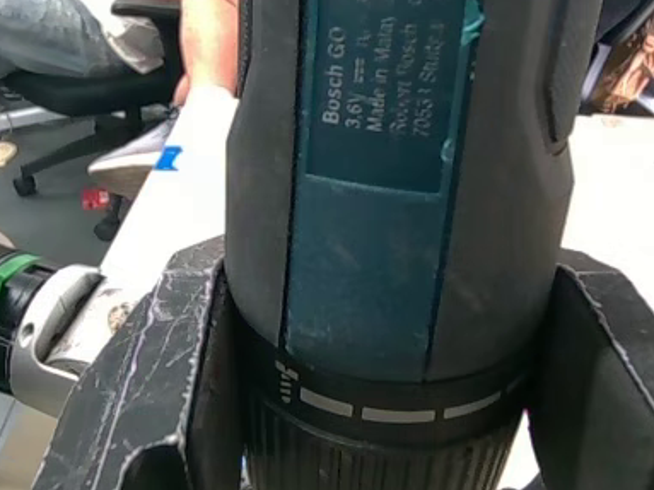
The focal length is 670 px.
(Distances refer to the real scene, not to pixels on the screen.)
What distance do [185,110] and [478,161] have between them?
0.603 metres

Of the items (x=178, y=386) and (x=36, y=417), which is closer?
(x=178, y=386)

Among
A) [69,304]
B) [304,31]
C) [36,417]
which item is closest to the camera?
[304,31]

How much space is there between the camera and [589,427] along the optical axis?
2.78 inches

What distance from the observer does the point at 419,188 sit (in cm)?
6.1

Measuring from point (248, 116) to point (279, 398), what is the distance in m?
0.032

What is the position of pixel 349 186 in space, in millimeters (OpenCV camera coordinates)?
(2, -5, 62)

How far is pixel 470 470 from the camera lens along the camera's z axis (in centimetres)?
8.1

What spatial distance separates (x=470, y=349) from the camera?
70 millimetres

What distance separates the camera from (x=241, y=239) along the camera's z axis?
7.0 cm

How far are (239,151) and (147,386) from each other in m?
0.024

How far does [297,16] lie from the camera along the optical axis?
59 mm

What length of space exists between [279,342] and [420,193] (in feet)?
0.076

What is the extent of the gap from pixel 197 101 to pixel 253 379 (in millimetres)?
603

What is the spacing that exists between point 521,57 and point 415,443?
0.042 meters

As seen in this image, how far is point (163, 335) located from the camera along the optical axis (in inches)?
2.69

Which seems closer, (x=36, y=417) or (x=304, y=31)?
(x=304, y=31)

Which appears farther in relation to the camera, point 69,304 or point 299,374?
point 69,304

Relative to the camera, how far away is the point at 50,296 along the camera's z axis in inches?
10.27

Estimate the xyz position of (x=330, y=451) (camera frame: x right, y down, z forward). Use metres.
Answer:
(0.000, 0.023, 0.077)

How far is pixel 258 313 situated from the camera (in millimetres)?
73

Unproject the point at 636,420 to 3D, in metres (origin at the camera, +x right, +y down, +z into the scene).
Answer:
(0.028, 0.016, 0.063)

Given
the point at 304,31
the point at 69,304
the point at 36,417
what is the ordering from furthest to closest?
the point at 36,417 → the point at 69,304 → the point at 304,31
